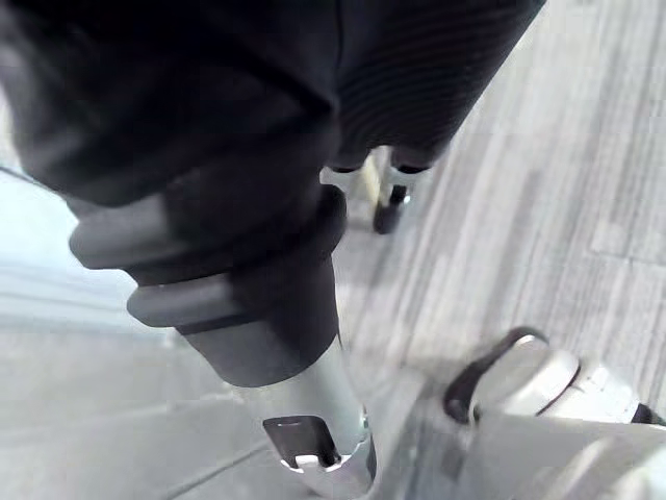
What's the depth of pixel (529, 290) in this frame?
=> Approximately 54.8 cm
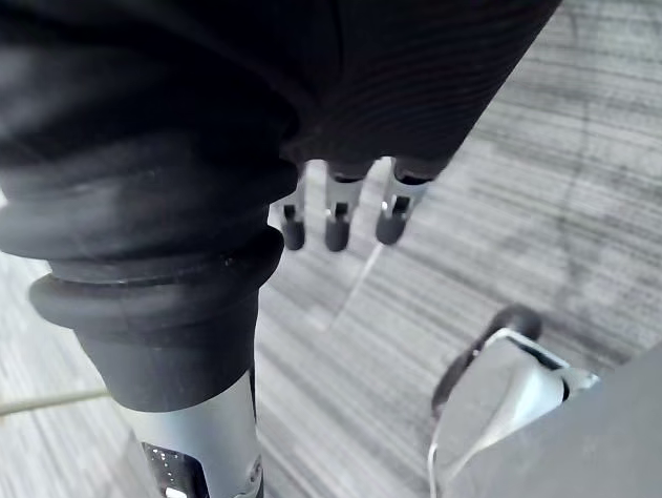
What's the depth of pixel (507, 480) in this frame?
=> Approximately 15.7 cm
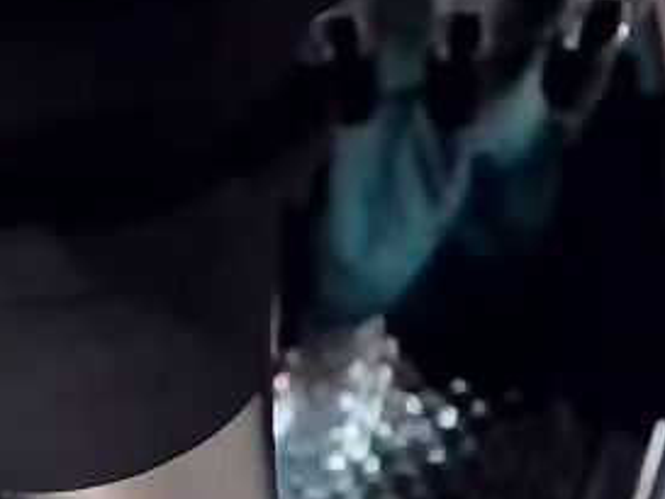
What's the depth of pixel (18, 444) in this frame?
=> Approximately 7.0 cm
